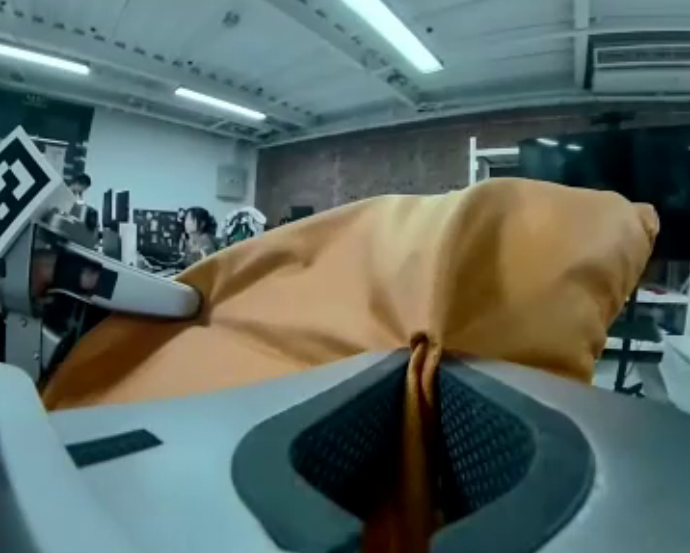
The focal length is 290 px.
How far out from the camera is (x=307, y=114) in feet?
13.68

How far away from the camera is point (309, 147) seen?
4602 mm

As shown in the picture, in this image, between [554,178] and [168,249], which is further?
[168,249]

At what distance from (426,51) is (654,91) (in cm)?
237.1

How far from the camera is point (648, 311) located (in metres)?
1.83

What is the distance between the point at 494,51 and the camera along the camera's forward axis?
1.94 m

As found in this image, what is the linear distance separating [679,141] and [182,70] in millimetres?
4470

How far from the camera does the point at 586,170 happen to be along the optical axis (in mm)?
1104

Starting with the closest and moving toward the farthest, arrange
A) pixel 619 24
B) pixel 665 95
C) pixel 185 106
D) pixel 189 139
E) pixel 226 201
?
1. pixel 619 24
2. pixel 665 95
3. pixel 185 106
4. pixel 189 139
5. pixel 226 201

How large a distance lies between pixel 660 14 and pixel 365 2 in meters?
2.31

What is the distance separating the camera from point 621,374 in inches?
48.75

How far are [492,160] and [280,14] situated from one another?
93.55 inches

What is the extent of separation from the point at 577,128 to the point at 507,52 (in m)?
1.10

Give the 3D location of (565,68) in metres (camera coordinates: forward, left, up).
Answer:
(1.855, -2.145, 2.038)

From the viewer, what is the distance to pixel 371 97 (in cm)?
334.2

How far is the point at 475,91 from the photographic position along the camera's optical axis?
276.6 centimetres

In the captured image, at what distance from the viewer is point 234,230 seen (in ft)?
8.27

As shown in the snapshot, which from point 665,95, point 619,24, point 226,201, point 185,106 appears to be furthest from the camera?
point 226,201

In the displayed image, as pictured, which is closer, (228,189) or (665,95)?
(665,95)

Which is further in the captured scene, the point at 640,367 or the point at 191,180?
the point at 191,180

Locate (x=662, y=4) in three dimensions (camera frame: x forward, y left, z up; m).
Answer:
(0.662, -2.171, 1.854)

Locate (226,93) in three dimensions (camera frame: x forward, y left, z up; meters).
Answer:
(3.255, 1.631, 2.206)

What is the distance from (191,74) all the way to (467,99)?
3.31 m
